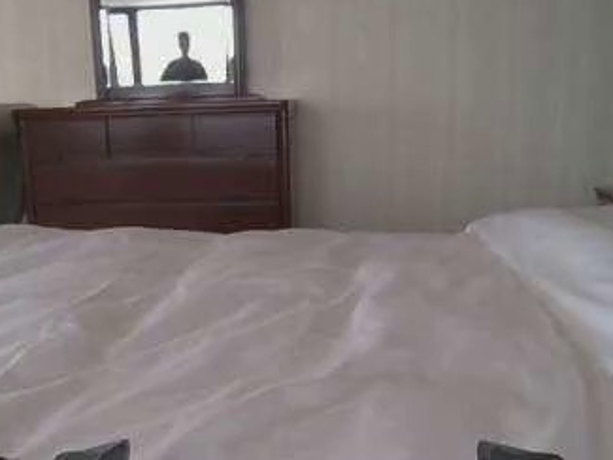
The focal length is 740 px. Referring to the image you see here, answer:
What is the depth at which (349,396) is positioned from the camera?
27.37 inches

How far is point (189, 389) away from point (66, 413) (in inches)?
4.68

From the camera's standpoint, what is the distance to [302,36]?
3.456 metres

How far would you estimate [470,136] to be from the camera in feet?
11.464

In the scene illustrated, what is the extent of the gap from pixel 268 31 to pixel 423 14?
2.294 feet

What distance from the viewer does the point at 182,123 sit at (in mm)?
3063

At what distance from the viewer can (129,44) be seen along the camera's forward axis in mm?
3464

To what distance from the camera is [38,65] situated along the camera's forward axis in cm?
353.2

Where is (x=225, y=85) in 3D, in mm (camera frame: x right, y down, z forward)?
(-377, -663, 3467)

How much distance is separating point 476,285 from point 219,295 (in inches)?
14.54

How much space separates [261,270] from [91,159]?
6.942ft

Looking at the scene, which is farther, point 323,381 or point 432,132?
point 432,132

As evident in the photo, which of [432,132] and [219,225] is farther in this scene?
[432,132]

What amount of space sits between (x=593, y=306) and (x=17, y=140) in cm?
277.4

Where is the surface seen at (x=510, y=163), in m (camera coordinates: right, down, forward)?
(0.942, -0.305, 3.506)

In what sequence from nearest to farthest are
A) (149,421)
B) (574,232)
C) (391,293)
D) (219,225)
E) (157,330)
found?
(149,421)
(157,330)
(391,293)
(574,232)
(219,225)

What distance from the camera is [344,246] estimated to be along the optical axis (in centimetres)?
141.2

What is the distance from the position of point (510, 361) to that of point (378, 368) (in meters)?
0.145

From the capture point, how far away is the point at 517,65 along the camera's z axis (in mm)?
3430

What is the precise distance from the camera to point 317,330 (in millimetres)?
900

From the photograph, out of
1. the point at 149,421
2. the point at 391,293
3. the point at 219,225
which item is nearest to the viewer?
the point at 149,421

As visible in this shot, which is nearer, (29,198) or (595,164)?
(29,198)

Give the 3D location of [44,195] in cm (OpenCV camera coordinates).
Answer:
(-112.6, -14.9, 314.2)
